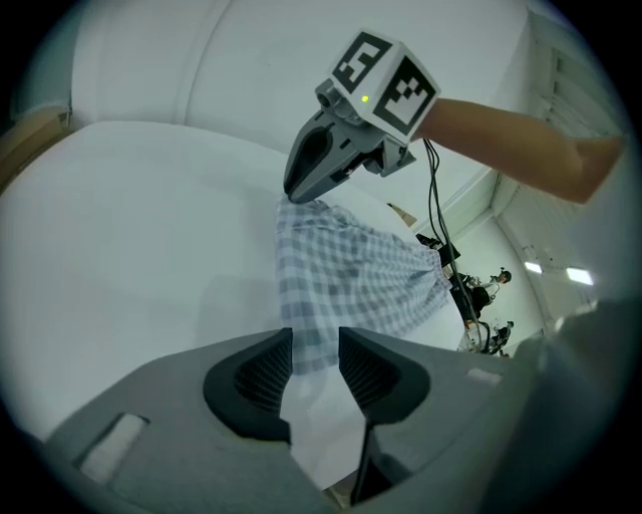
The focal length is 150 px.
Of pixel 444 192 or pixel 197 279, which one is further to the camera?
pixel 444 192

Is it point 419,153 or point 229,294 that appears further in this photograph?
point 419,153

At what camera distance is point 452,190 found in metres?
1.055

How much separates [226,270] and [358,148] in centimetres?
16.7

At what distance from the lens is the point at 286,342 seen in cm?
9.2

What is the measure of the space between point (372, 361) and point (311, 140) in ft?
0.731

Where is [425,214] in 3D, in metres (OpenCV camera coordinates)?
(1.038, -0.397, 1.264)

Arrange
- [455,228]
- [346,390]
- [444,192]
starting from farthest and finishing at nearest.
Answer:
[455,228], [444,192], [346,390]

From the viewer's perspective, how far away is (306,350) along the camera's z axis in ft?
0.408

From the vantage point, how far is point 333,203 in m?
0.337

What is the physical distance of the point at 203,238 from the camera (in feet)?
0.436

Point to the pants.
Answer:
[342,271]

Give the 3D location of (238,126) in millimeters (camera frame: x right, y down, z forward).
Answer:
(-224, -360, 319)

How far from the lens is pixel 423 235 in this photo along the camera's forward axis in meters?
2.417

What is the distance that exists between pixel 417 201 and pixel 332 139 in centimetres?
119.9

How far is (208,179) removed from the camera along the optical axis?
179 millimetres

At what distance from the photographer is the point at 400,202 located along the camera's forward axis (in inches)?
37.58

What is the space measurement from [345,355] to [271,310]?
7.6 centimetres
